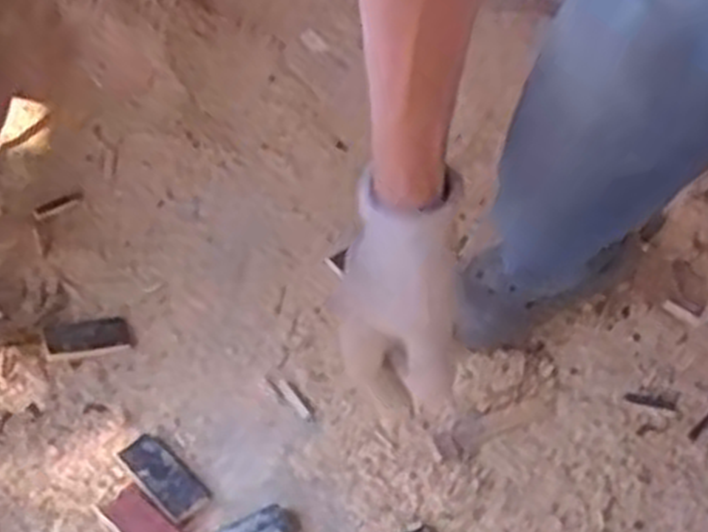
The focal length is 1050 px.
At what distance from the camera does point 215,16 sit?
1631 millimetres

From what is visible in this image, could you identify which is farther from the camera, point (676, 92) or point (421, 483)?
point (421, 483)

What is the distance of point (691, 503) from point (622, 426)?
0.402 feet

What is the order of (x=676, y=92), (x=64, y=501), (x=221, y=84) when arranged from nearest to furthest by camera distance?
(x=676, y=92) → (x=64, y=501) → (x=221, y=84)

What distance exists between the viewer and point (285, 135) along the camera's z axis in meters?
1.56

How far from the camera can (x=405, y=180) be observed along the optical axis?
1.890 feet

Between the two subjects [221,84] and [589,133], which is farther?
[221,84]

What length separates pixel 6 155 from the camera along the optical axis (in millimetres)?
1495

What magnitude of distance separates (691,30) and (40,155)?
1078 millimetres

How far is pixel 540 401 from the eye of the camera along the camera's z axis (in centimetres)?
128.2

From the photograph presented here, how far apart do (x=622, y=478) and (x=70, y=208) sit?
81.6cm

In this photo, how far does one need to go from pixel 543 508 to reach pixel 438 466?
5.10 inches

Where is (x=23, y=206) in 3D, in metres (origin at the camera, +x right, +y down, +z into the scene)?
(-0.457, -0.082, 1.448)

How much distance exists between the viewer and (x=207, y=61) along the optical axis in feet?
5.28

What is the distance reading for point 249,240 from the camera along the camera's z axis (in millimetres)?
1438

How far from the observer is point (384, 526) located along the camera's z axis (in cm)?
117.5

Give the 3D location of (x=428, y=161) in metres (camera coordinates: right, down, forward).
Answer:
(0.041, -0.057, 0.581)

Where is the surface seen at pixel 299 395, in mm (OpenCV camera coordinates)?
(-68, 160, 1285)

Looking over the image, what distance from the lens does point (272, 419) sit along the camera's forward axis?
1.26 metres

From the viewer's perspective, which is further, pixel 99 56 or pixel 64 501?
pixel 99 56

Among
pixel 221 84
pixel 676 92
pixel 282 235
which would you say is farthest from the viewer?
pixel 221 84

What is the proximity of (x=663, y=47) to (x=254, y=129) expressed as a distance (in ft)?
3.04

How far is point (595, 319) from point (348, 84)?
545 mm
